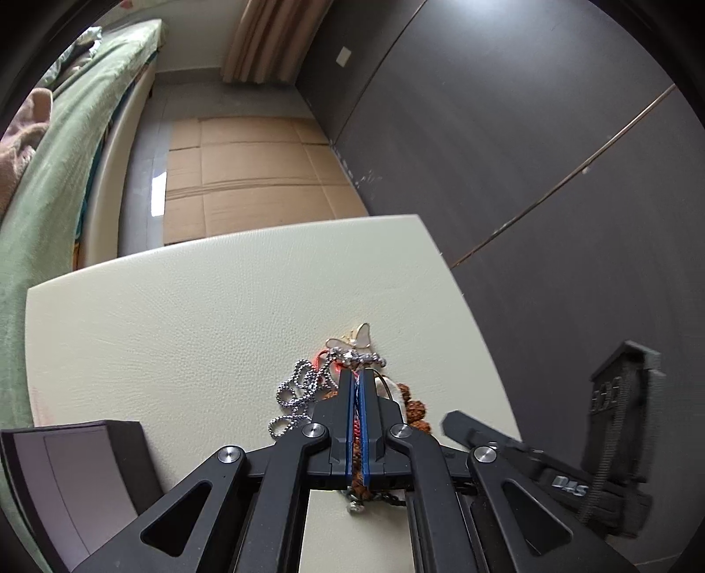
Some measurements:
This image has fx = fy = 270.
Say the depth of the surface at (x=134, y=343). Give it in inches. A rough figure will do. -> 6 inches from the camera.
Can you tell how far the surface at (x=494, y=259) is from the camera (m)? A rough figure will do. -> Somewhere near 0.59 metres.
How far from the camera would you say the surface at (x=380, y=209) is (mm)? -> 898 millimetres from the camera.
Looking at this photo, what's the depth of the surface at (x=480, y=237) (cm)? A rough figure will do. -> 61 centimetres or so.
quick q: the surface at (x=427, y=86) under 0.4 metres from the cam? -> No
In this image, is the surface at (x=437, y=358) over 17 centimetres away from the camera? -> Yes
